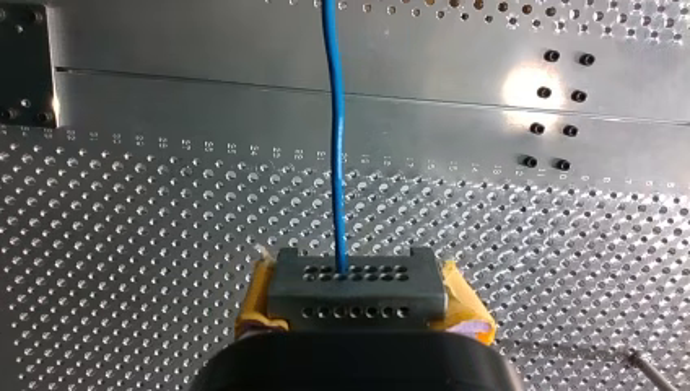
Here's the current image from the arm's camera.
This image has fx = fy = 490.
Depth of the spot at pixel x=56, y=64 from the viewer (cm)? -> 41.4
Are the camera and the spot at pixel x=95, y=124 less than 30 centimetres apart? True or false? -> false
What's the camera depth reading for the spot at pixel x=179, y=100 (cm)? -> 42.3
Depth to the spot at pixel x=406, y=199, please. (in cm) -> 45.2
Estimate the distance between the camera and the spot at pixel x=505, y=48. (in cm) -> 41.2
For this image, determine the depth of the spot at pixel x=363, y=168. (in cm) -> 44.2
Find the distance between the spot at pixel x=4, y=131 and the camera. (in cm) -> 43.1
